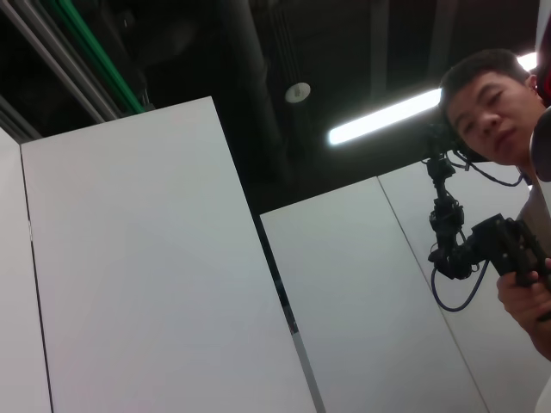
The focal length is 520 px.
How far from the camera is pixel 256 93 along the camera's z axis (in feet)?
11.795

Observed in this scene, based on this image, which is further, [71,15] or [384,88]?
[384,88]

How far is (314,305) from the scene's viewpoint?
1.532m

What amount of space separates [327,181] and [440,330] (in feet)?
12.236

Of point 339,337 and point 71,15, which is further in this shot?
point 71,15

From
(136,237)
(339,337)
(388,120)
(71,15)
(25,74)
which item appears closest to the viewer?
(136,237)

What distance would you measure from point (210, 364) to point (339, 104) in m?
3.971

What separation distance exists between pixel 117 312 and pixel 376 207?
98.0 centimetres

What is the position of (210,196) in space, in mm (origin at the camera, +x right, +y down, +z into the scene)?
(-112, -24, 991)

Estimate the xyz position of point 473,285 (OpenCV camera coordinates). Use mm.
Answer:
(586, 219, 1518)

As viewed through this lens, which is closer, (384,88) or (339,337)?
(339,337)

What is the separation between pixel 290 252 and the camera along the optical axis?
1.609m

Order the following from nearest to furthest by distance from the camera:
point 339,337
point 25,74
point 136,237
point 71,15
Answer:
point 136,237
point 339,337
point 71,15
point 25,74

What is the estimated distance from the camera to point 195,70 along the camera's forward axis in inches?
136.90

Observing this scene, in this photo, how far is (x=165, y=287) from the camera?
91.7cm

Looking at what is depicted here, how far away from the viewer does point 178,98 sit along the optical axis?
3.710 meters

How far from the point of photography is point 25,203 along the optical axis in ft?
3.222

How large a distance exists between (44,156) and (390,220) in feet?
3.349

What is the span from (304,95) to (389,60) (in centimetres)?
71.1

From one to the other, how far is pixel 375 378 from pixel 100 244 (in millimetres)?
854

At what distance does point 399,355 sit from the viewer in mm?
1447

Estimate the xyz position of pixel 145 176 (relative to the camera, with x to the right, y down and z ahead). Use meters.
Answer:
(-0.240, -0.062, 1.011)

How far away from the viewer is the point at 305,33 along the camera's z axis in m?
3.627
